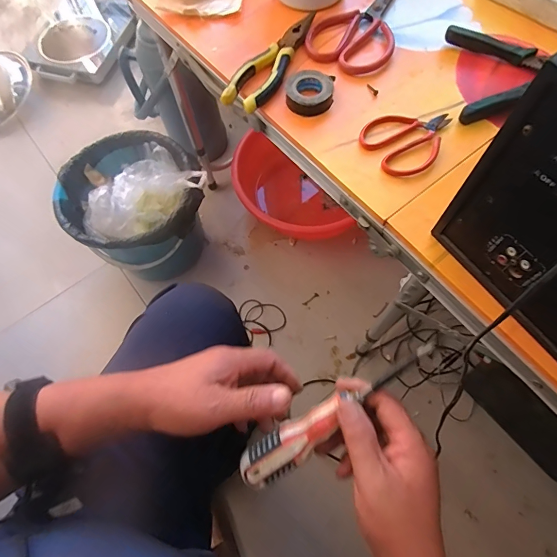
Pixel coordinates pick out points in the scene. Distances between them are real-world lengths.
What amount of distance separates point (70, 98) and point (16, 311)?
27.33 inches

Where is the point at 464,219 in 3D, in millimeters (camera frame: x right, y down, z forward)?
(159, -51, 327)

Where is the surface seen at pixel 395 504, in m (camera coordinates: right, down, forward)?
(0.081, 0.156, 0.267)

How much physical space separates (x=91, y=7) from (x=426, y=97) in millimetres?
1389

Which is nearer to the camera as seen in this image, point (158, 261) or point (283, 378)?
point (283, 378)

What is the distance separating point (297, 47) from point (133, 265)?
1.833ft

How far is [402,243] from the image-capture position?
15.00 inches

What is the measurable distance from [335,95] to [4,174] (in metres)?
1.088

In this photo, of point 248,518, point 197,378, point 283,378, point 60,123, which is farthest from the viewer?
point 60,123

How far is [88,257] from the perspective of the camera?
100.0cm

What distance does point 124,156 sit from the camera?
86.5cm

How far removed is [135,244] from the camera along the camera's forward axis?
77.1 cm

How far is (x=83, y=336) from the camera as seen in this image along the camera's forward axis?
39.87 inches

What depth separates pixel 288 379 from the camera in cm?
36.0

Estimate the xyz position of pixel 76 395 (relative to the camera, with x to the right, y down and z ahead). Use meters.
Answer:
(-0.155, 0.090, 0.300)

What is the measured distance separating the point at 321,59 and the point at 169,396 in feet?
1.394

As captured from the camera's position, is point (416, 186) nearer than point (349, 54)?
Yes

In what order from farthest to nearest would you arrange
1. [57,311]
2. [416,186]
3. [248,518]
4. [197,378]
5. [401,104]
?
[57,311]
[248,518]
[401,104]
[416,186]
[197,378]

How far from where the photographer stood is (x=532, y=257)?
291 millimetres

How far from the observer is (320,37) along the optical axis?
48.6 centimetres

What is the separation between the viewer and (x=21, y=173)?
44.39 inches

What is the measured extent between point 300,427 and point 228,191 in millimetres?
868

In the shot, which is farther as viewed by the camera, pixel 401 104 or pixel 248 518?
pixel 248 518
